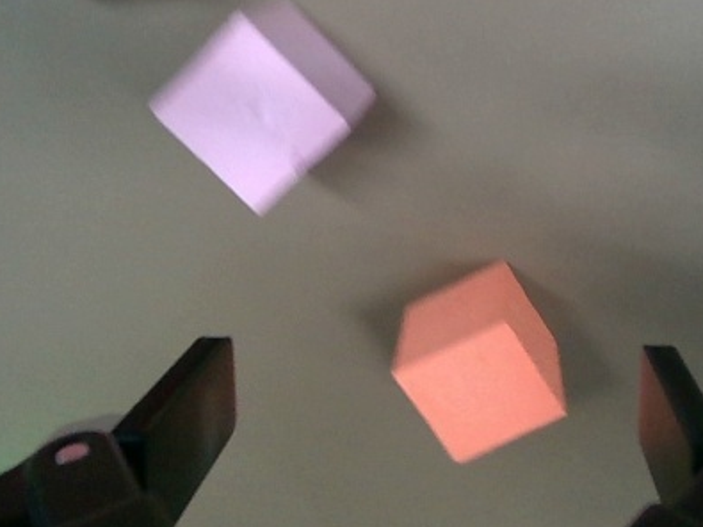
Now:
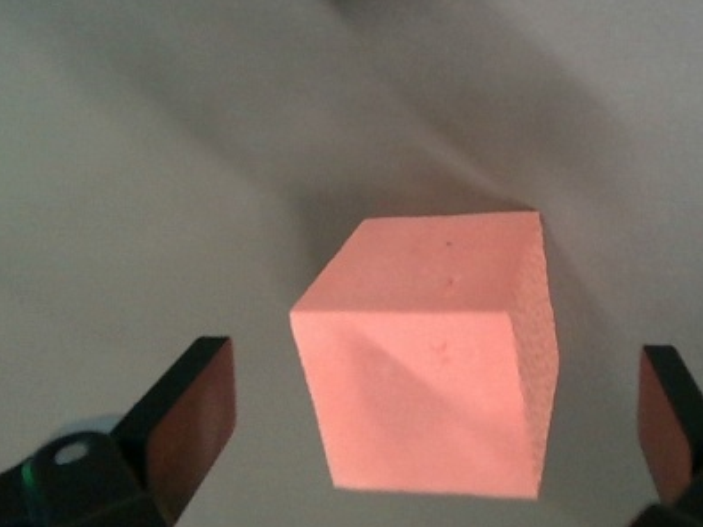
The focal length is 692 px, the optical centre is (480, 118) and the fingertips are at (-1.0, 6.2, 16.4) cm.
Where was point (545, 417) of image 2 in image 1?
[554, 372]
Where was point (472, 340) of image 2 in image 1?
[493, 345]
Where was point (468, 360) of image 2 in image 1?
[496, 356]
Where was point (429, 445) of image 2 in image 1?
[495, 411]
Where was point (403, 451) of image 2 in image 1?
[483, 421]
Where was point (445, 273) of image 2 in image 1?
[465, 315]
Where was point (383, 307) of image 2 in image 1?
[439, 347]
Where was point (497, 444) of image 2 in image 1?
[530, 393]
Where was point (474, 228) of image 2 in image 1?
[470, 285]
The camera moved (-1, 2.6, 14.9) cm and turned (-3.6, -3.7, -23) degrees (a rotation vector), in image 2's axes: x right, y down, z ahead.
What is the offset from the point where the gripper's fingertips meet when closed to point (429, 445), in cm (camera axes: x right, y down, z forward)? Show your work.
Same point in image 1: (495, 411)
Lens distortion: small
Without the rotation = (495, 411) rotated by (3.6, 3.7, 23) degrees = (433, 353)
Parallax in y = 353 - 445 = -92 px
Pixels from centre = 353 - 118 = 235 px
Depth = (focal length · move down - pixels from centre · move ahead) / parallax = (692 · 2.6 - 235 · 14.9) / (-92) = (1799.2 - 3501.5) / (-92) = -1702.3 / (-92) = 18.5 cm
Right of the camera = (x - centre x) · depth / focal length = (429 - 480) · 18.5 / 692 = -1.4 cm
Down from the camera = (y - centre y) · depth / focal length = (445 - 118) · 18.5 / 692 = 8.7 cm
From the fingertips = (right, down, depth) - fingertips = (-1.4, 8.7, 18.5) - (-1.0, 6.2, 16.4) = (-0.4, 2.5, 2.1) cm
Between the fingers? no
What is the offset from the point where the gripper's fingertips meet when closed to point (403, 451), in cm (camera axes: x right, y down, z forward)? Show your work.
Same point in image 1: (483, 421)
Lens distortion: small
Without the rotation = (483, 421) rotated by (3.6, 3.7, 23) degrees = (419, 357)
Parallax in y = 357 - 451 = -94 px
Pixels from centre = 357 - 118 = 239 px
Depth = (focal length · move down - pixels from centre · move ahead) / parallax = (692 · 2.6 - 239 · 14.9) / (-94) = (1799.2 - 3561.1) / (-94) = -1761.9 / (-94) = 18.7 cm
Right of the camera = (x - centre x) · depth / focal length = (403 - 480) · 18.7 / 692 = -2.1 cm
Down from the camera = (y - centre y) · depth / focal length = (451 - 118) · 18.7 / 692 = 9.0 cm
From the fingertips = (right, down, depth) - fingertips = (-2.1, 9.0, 18.7) - (-1.0, 6.2, 16.4) = (-1.1, 2.8, 2.3) cm
Between the fingers? no
